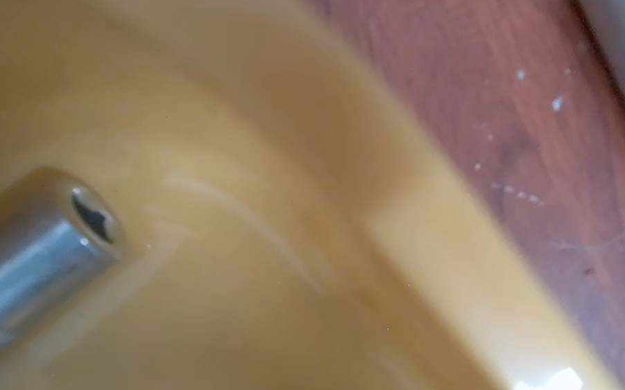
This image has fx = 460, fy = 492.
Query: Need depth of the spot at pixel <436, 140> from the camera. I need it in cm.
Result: 9.1 centimeters
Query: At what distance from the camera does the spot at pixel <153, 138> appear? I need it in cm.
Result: 8.9 centimeters
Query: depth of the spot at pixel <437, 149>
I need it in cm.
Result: 9.0 centimeters
